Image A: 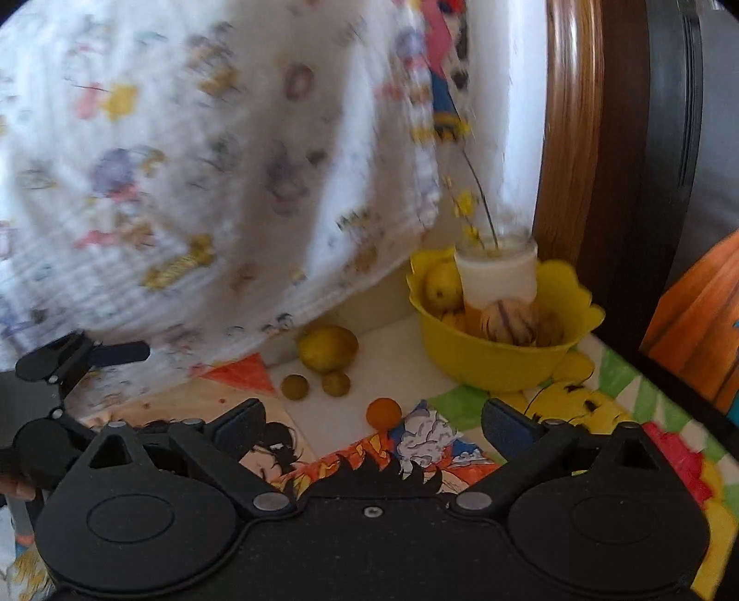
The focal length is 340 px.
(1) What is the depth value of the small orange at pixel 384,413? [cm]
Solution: 31.8 centimetres
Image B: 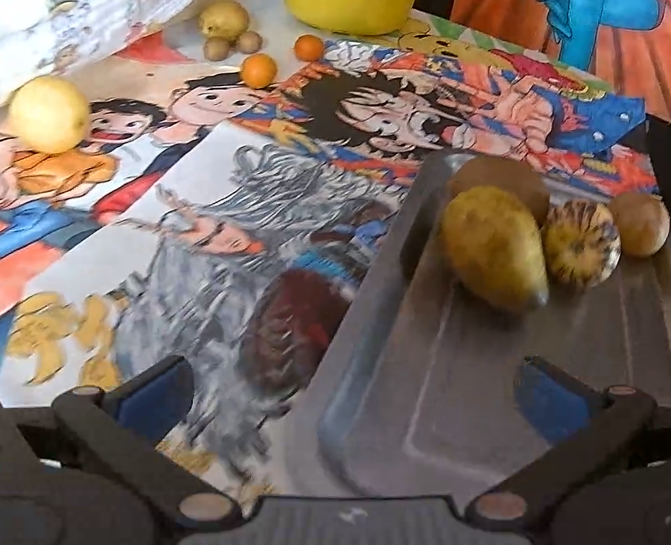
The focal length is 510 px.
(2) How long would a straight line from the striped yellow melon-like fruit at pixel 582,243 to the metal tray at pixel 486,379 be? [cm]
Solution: 10.1 centimetres
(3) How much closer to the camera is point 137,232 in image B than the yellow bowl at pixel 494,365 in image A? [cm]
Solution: 4.4 centimetres
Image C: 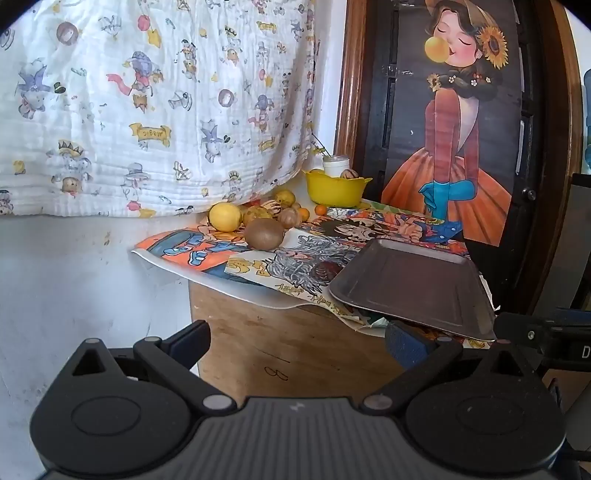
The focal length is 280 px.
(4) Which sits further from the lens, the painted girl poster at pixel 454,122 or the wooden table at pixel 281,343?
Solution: the painted girl poster
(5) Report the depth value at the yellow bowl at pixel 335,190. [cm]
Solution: 76.3 centimetres
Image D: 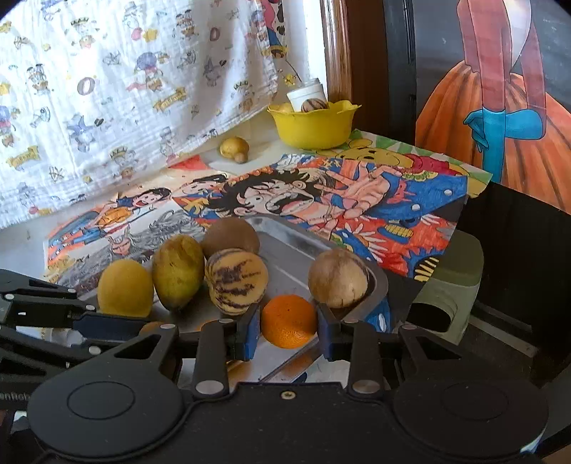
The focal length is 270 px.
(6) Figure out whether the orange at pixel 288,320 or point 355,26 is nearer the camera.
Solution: the orange at pixel 288,320
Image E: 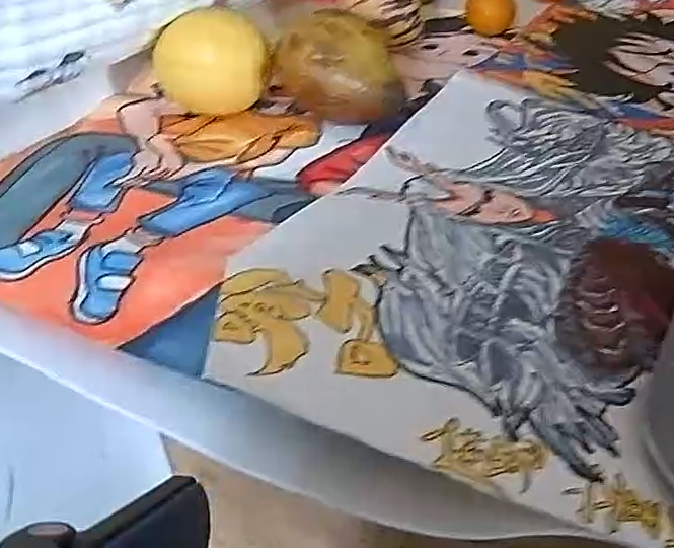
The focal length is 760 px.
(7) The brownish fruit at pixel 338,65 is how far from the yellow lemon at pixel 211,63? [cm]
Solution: 6.1 centimetres
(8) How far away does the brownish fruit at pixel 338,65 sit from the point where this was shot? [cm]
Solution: 33.5 centimetres
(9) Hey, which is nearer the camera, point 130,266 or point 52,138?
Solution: point 130,266
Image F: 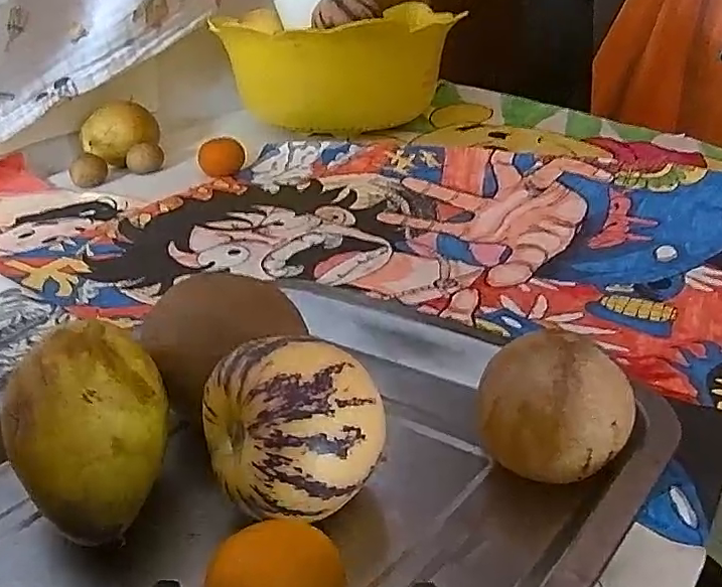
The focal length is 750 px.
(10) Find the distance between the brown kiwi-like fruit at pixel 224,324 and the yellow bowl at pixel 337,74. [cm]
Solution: 37.3 centimetres
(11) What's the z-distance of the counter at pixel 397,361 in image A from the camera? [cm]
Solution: 39.9 centimetres
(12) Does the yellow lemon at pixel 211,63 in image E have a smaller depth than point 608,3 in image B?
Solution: yes
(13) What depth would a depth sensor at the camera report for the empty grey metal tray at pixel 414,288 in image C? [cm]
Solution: 35.0 centimetres
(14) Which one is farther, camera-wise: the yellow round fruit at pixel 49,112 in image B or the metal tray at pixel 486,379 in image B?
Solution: the yellow round fruit
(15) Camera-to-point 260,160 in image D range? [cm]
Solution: 54.8 centimetres
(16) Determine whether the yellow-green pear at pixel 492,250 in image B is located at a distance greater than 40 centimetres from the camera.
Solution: no
